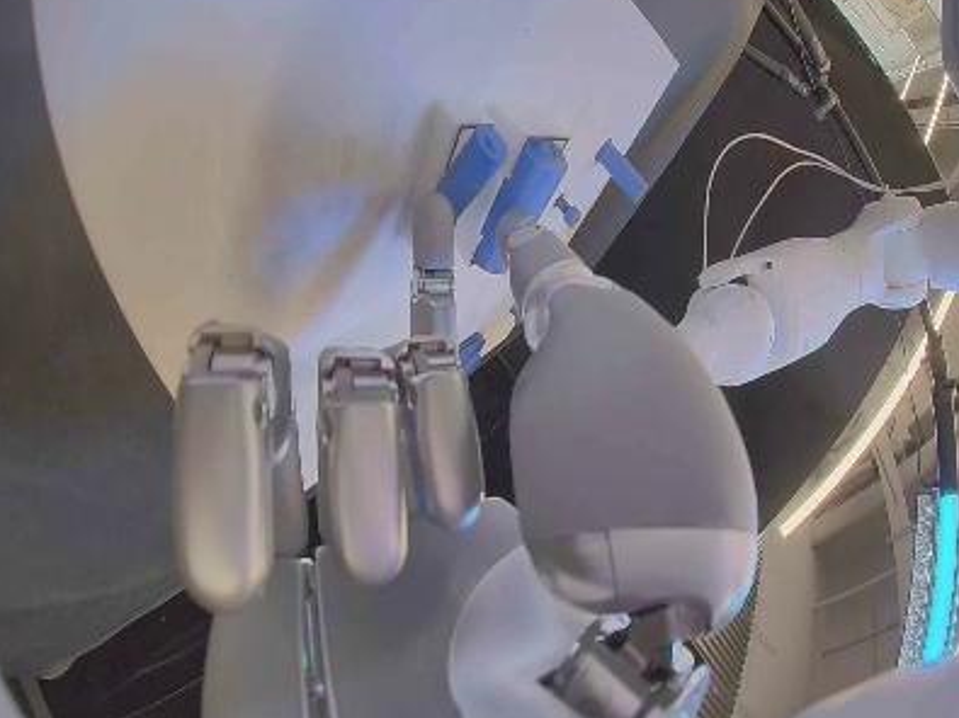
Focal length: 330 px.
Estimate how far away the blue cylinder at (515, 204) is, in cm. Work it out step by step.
Real span ~ 2.1 cm
Opposite edges: (497, 194), (537, 217)
Span in the image = sqrt((537 - 497)**2 + (217 - 194)**2) = 46 px
Distance from the camera = focal length * real span / span in the image = 330 * 2.1 / 46 = 15.1 cm
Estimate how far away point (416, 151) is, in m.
0.12
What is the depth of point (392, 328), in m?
0.19
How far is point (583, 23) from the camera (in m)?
0.13
